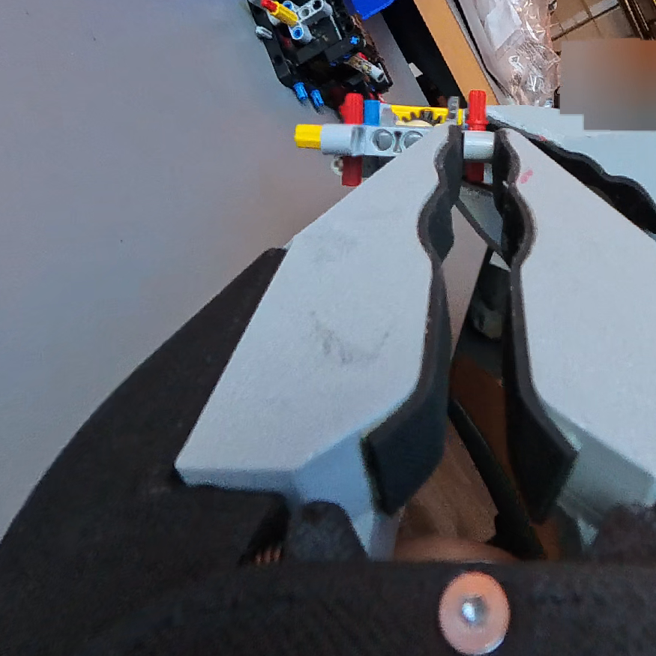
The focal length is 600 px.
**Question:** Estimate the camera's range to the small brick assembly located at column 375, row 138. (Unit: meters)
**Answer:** 0.145 m

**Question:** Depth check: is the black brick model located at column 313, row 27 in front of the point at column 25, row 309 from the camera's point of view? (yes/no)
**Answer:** no

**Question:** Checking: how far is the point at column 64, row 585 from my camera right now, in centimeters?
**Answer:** 6.9 cm

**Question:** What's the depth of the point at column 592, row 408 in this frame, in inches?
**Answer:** 2.7 in

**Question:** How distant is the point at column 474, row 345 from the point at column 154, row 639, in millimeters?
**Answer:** 446 mm

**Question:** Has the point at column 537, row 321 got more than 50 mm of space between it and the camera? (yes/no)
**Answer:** yes

